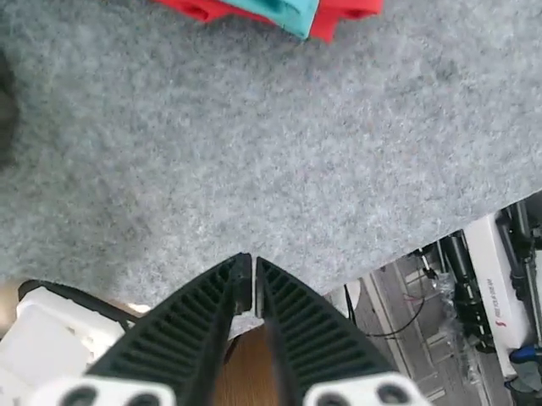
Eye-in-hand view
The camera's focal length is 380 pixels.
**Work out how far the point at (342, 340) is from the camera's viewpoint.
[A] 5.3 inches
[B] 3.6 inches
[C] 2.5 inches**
B

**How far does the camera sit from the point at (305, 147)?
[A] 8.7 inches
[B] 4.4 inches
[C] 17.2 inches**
A

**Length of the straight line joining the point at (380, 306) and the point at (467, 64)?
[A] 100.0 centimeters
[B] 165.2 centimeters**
A

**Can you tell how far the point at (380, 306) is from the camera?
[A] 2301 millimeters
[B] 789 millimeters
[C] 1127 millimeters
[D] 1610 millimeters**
C

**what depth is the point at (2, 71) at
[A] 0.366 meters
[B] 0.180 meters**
B

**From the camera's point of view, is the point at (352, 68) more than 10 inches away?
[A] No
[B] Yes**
A

